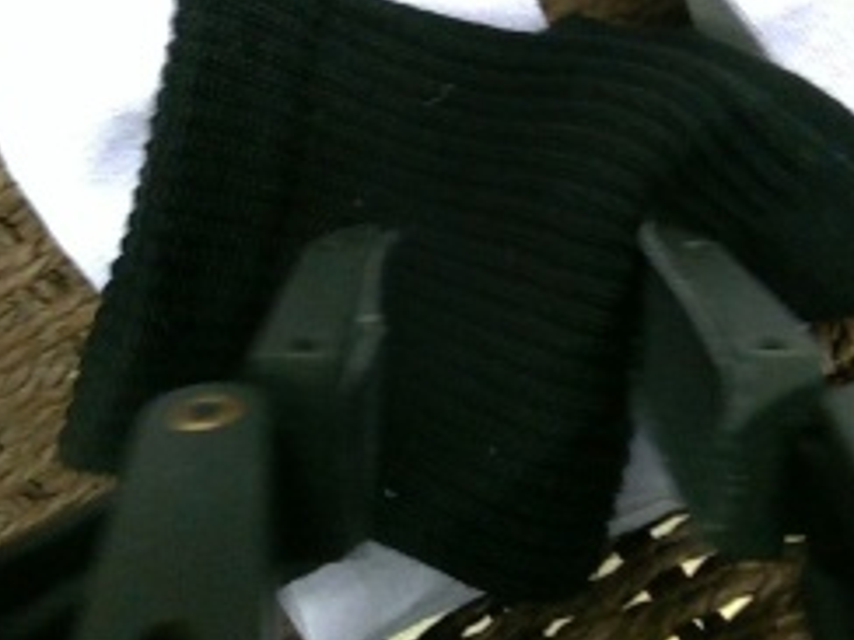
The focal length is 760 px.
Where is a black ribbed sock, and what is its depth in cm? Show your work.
Location: (358, 110)
Edges: (468, 578), (607, 29)
Size in pixels = sqrt((607 - 468)**2 + (578 - 29)**2) = 566 px
Real size ~ 7.1 cm
Distance = focal length * real size / size in pixels = 760 * 7.1 / 566 = 9.5 cm
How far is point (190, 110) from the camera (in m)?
0.093
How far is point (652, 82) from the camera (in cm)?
8.9
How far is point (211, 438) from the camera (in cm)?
6.6
